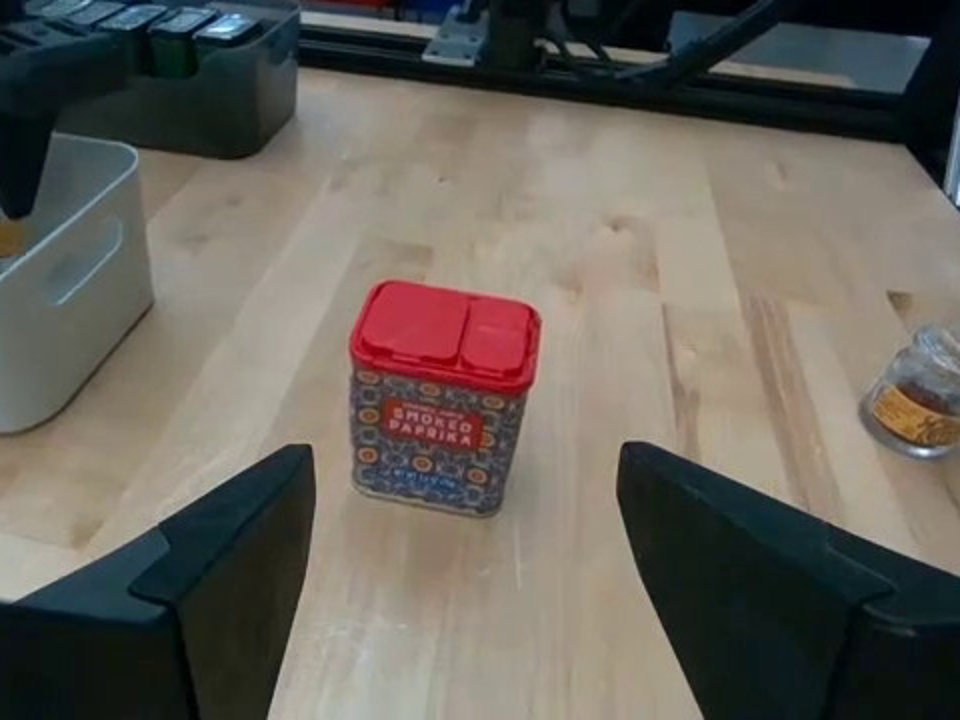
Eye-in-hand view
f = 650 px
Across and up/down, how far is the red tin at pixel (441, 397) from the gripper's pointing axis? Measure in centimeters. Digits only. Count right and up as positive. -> (0.4, -3.2)
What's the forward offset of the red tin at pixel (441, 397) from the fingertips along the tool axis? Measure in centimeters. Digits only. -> 11.4
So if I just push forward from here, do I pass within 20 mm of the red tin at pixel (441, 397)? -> no
